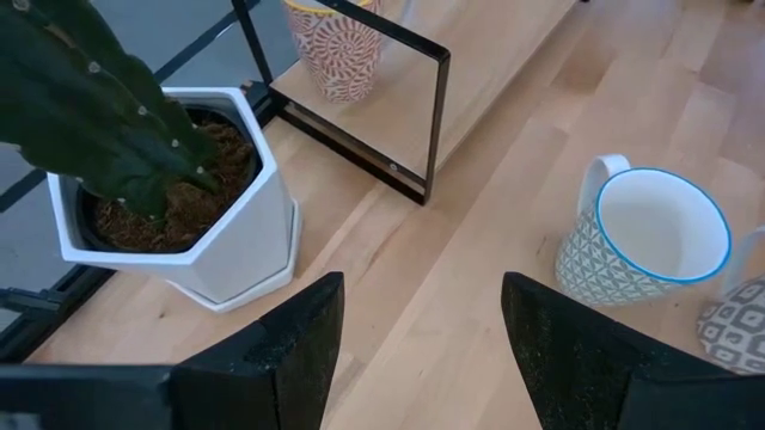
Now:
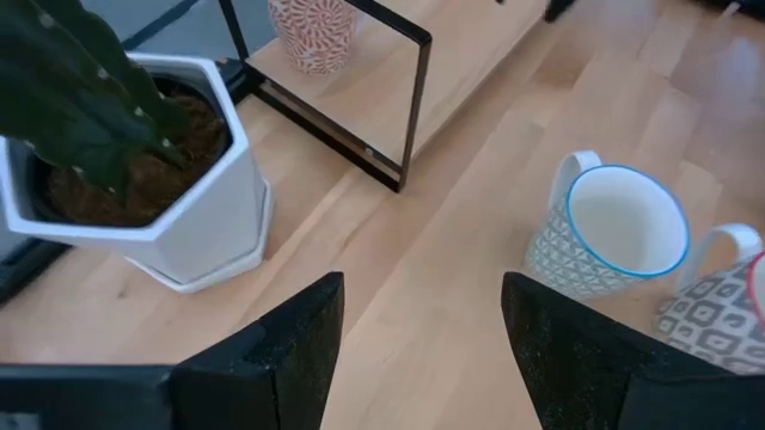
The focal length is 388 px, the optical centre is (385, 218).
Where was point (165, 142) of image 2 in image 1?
[199, 169]
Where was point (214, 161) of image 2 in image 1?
[246, 185]
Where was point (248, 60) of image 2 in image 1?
[272, 84]
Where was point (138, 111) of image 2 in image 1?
[174, 143]
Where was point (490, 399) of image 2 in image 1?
[527, 412]
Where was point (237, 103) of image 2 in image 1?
[263, 126]
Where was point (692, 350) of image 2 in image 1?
[742, 357]
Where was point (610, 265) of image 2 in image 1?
[645, 271]
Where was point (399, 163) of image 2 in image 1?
[423, 176]
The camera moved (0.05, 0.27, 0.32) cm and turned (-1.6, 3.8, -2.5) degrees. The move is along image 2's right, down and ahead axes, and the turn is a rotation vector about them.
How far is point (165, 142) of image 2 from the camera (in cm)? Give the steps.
In image 1: (199, 169)
Lens distortion: small
With the camera's turn undone = (199, 169) rotated by (1.6, -3.8, 2.5) degrees = (168, 147)
Parallax in y = 147 - 142 = 5 px, too small to triangulate
Depth by eye ≈ 22.1 cm
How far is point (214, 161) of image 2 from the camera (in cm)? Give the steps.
In image 1: (246, 185)
Lens distortion: small
With the camera's turn undone = (246, 185) rotated by (1.6, -3.8, 2.5) degrees = (218, 166)
Parallax in y = 166 - 161 = 5 px, too small to triangulate
Depth by eye ≈ 23.7 cm
